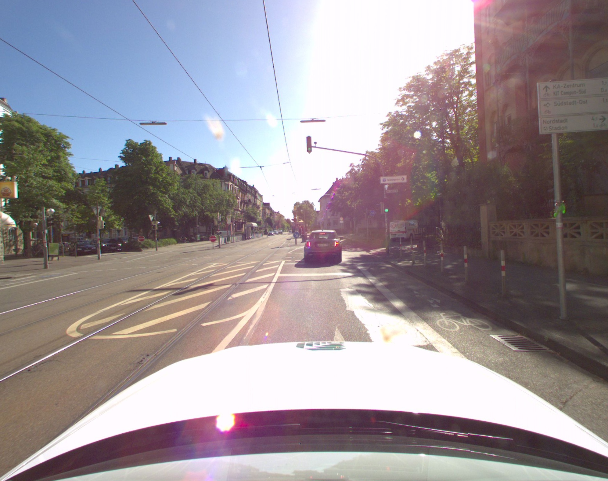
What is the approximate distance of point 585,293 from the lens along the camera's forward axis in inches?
214

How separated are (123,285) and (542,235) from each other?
1273cm

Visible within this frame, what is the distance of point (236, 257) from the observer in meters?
17.1

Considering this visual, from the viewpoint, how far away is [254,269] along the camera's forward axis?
11436 millimetres

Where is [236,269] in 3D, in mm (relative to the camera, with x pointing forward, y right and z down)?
(11624, -2599, 1101)

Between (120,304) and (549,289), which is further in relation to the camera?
(120,304)

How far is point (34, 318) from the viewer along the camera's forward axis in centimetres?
587

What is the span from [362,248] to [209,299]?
15.6 metres

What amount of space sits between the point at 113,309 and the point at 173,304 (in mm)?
1114

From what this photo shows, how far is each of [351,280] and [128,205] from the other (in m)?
37.1

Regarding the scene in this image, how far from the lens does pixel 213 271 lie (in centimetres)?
1137

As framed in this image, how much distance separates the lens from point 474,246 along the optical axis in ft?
39.3

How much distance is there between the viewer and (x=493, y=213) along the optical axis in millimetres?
10816

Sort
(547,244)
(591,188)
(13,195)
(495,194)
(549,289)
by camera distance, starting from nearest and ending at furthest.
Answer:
(549,289) → (547,244) → (495,194) → (591,188) → (13,195)

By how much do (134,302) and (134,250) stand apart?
98.7 ft

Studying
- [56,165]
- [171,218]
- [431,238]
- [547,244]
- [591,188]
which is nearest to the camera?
[547,244]

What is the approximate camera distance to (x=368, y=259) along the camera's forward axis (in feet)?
45.8

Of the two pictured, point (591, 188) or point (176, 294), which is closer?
point (176, 294)

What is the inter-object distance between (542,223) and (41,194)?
34.0 m

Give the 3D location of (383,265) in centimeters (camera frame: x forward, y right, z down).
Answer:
(1169, 318, 98)

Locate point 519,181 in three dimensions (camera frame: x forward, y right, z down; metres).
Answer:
(11.64, 8.83, -2.37)

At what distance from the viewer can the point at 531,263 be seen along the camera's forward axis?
28.7 feet

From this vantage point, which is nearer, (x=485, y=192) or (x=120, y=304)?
(x=120, y=304)
